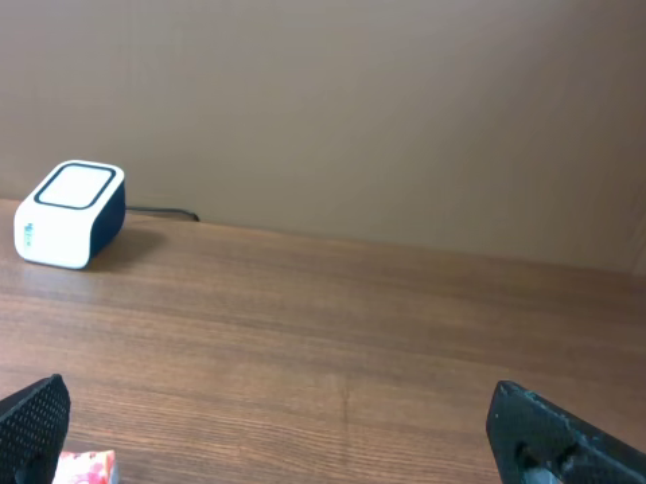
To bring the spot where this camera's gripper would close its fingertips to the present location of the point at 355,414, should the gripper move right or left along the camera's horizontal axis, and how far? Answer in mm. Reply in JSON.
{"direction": "right", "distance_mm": 35}

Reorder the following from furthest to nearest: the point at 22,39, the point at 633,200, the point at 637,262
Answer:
1. the point at 637,262
2. the point at 633,200
3. the point at 22,39

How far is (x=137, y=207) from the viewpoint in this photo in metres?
0.62

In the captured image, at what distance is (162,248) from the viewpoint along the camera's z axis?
1.770ft

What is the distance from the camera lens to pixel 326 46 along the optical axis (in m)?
0.54

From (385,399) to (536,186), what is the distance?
1.373ft

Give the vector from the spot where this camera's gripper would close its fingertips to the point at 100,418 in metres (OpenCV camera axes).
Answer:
(-0.148, 0.091, 0.200)

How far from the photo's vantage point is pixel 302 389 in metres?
0.36

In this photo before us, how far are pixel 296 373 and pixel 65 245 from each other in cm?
28.9

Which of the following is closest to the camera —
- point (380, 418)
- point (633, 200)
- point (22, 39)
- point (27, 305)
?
point (380, 418)

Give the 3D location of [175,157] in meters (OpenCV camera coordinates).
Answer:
(-0.206, -0.118, 0.592)

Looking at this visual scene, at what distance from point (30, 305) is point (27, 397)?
390 millimetres

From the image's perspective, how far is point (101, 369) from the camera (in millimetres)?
338

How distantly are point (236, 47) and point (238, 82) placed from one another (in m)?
0.04

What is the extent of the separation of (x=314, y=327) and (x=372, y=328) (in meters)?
0.06

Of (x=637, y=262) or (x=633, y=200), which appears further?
(x=637, y=262)

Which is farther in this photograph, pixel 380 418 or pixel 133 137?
pixel 133 137

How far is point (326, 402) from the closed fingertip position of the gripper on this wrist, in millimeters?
271

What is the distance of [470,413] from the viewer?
1.205ft

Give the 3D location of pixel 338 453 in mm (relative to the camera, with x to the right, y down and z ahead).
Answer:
(10, 148, 307)

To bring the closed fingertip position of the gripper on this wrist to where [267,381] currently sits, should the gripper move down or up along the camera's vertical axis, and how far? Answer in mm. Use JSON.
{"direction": "down", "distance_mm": 81}

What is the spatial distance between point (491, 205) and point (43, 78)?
635 mm

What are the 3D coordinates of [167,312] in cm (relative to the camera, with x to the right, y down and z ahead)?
(-15.4, 7.0, 42.0)

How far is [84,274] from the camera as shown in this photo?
45.4 cm

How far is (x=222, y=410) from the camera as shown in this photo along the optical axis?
32.2 centimetres

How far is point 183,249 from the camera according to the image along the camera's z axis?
54.5 centimetres
